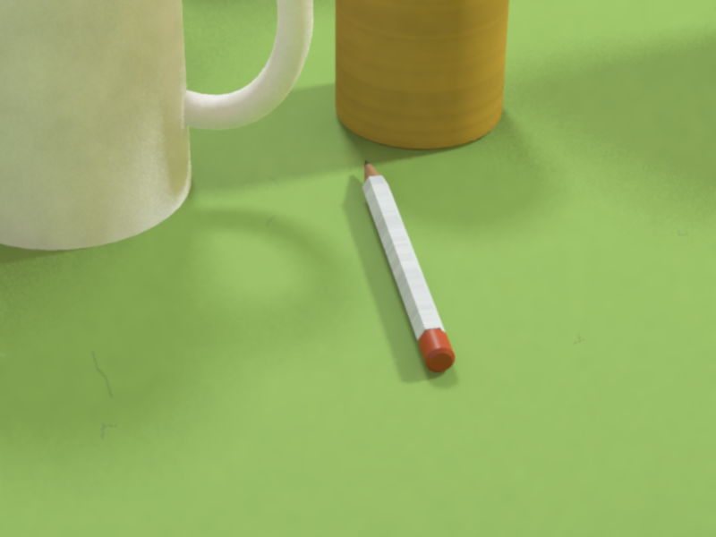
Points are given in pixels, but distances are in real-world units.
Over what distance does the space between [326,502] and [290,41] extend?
0.472ft

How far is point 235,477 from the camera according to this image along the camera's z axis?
39.5cm

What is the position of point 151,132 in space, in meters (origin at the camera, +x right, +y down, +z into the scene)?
(-0.057, -0.038, 0.469)

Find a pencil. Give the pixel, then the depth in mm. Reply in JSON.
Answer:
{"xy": [407, 273], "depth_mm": 453}

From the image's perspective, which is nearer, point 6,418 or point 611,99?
point 6,418

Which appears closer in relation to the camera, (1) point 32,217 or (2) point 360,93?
(1) point 32,217

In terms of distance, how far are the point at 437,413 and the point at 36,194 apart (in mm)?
130

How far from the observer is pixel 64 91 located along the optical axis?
1.467 ft

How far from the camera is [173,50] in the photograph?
467 mm

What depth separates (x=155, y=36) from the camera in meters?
0.456

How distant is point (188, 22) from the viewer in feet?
1.948

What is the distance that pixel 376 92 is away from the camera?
513 millimetres

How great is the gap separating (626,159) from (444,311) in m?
0.099

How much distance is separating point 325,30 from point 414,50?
0.311 feet

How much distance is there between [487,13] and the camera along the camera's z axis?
502mm

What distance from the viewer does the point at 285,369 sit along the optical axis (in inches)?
16.91

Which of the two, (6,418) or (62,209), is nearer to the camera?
(6,418)

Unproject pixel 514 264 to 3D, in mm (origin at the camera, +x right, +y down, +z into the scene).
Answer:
(43, -1, 470)
